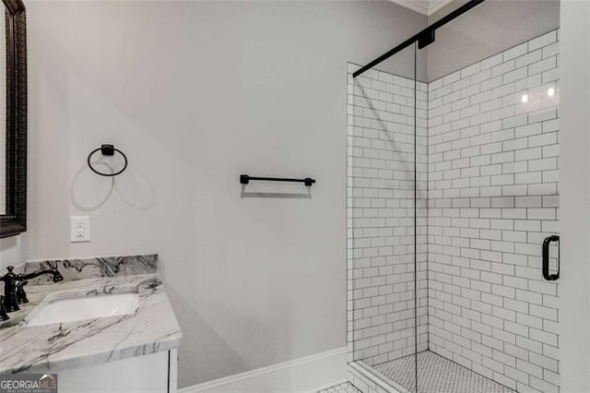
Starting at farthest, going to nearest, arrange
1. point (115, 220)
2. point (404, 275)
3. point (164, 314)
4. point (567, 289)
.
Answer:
point (404, 275) > point (115, 220) > point (164, 314) > point (567, 289)

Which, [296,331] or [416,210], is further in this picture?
[416,210]

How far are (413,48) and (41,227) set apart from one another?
2530 millimetres

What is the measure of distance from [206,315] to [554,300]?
6.69 feet

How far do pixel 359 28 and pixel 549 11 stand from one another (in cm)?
116

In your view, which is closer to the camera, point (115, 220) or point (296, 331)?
point (115, 220)

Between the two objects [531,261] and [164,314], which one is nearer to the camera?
[164,314]

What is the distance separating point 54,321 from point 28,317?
233mm

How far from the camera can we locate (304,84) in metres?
2.19

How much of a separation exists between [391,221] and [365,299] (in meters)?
0.60

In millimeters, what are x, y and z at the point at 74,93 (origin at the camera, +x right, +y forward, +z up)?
(-1086, 1597, 506)

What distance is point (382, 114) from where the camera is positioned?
2.46 metres

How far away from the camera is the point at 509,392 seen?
2.10m

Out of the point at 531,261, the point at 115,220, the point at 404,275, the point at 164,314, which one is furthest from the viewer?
the point at 404,275

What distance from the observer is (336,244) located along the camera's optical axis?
229cm

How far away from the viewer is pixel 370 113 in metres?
2.43

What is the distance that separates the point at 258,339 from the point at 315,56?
1.89 meters

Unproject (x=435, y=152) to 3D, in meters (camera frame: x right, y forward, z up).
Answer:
(1.14, 2.64, 0.36)

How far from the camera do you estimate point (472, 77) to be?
2.42 metres

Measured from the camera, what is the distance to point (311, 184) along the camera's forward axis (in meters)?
2.18

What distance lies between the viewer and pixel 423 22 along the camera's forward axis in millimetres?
2758

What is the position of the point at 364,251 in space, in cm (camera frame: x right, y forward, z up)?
(51, 238, -40)

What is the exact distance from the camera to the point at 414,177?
2568 mm
